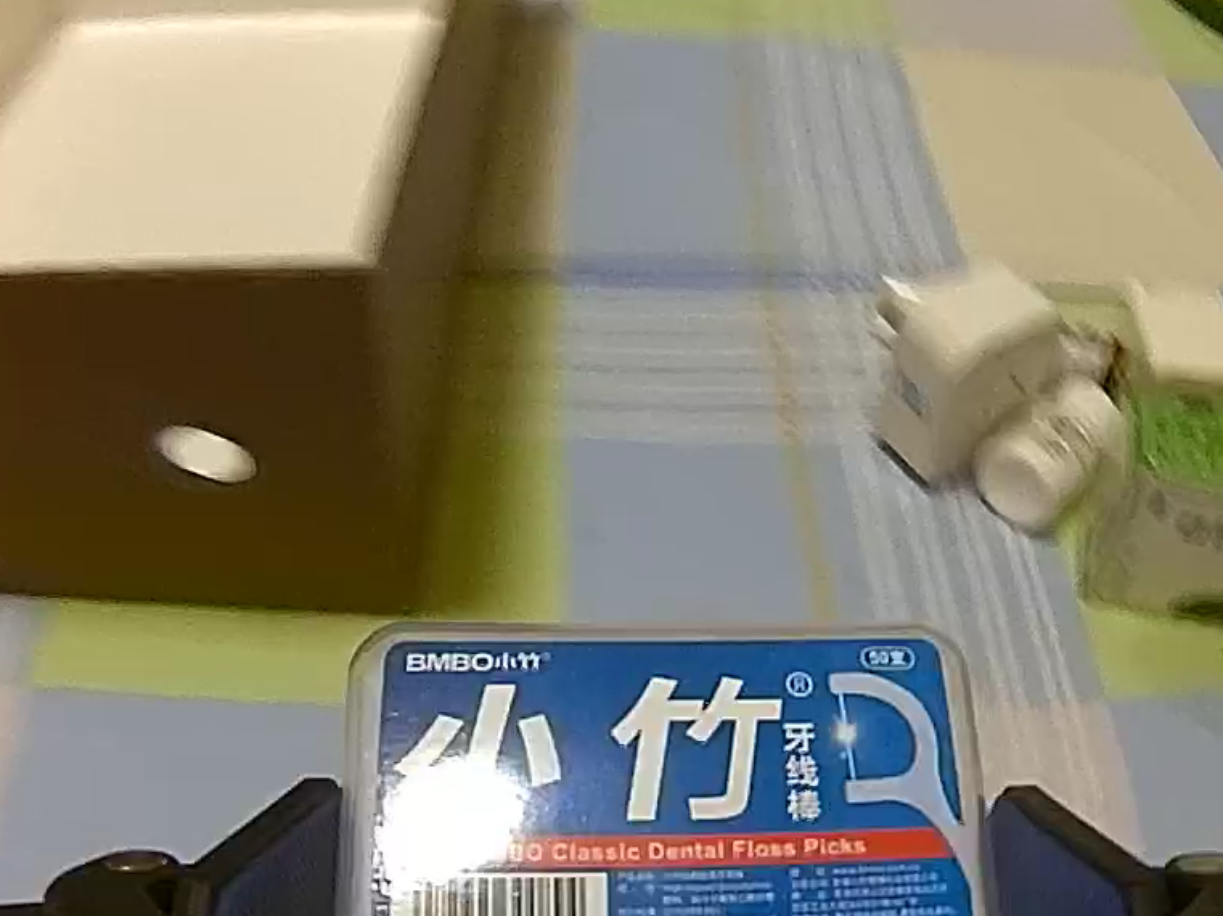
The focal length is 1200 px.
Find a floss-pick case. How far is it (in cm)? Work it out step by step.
Pixel: (667, 833)
Edges: (346, 833), (981, 837)
Apparent size = sqrt((981 - 346)^2 + (837 - 833)^2) = 635 px
True size ≈ 7.8 cm
Distance = focal length * true size / apparent size = 1200 * 7.8 / 635 = 14.7 cm
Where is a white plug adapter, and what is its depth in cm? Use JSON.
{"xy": [969, 367], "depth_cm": 32.2}
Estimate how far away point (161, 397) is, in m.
0.249
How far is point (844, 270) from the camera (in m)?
0.423
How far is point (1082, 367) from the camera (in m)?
0.373
